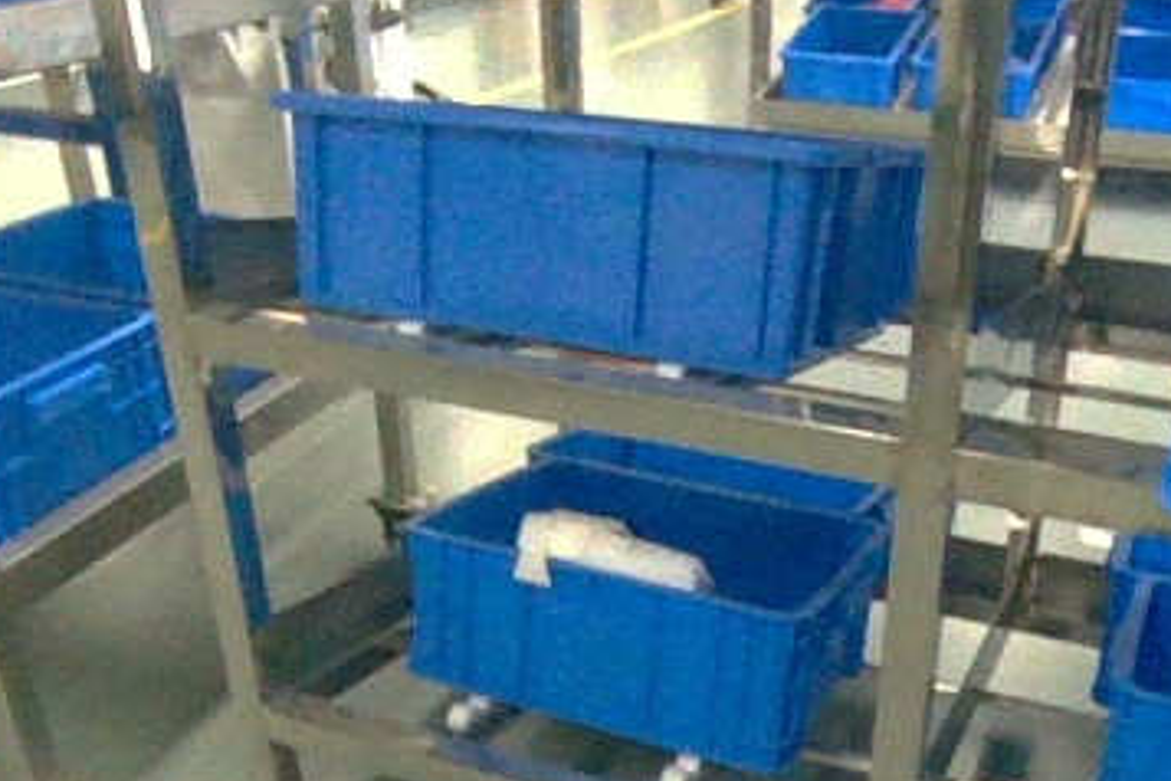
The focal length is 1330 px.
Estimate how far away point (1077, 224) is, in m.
1.516
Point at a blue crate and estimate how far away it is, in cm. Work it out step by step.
Pixel: (742, 254)
Endpoints: (580, 346), (602, 120)
Size in pixels = sqrt((602 - 580)^2 + (346 - 120)^2) = 227 px
Actual size: about 17.1 cm
Depth = focal length * actual size / size in pixels = 1330 * 17.1 / 227 = 100.2 cm
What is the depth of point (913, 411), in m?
0.897
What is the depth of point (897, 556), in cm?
95.0
